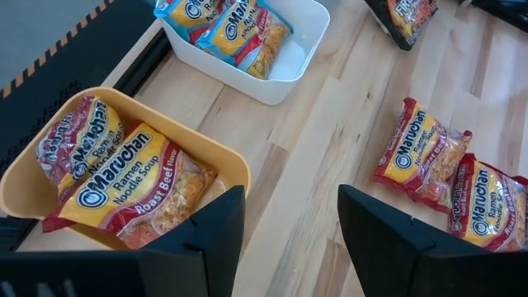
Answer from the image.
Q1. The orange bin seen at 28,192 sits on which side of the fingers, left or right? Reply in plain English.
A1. Left!

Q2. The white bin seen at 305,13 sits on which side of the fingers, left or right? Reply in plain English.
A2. Right!

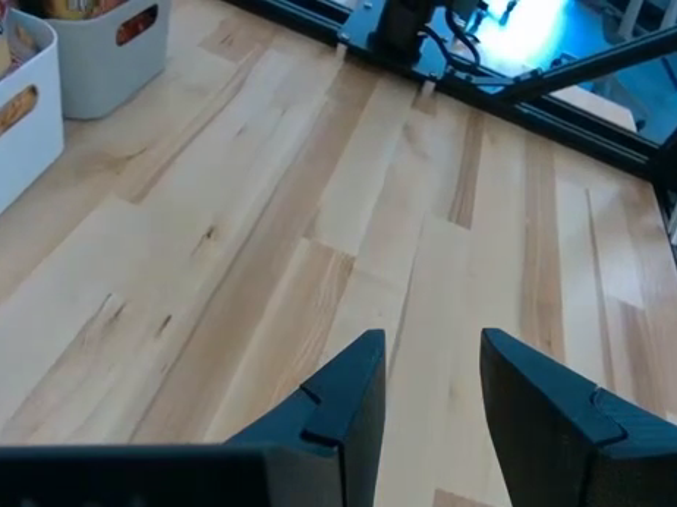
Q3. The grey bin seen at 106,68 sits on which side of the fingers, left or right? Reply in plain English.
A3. Left!

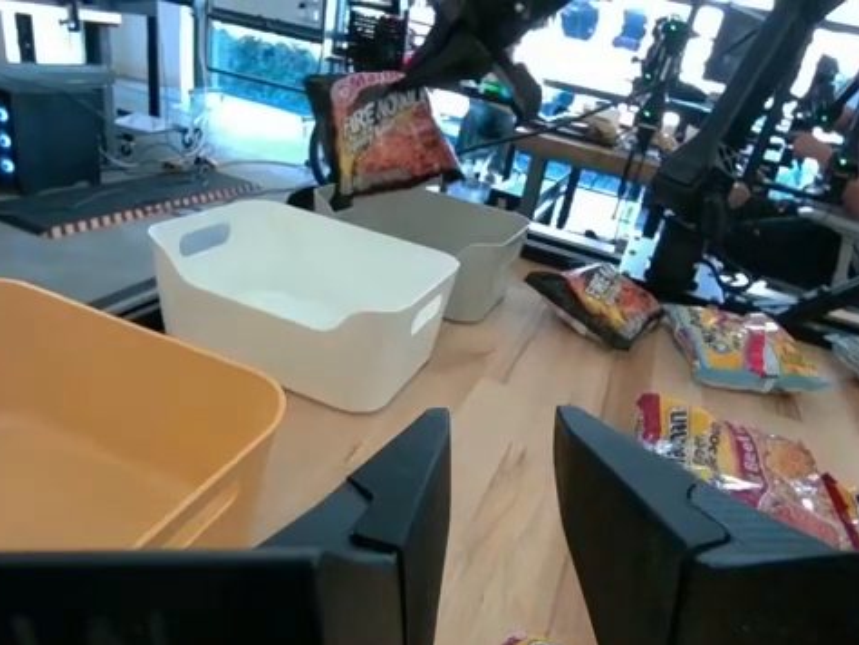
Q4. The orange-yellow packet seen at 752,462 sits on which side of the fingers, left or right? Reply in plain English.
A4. Right!

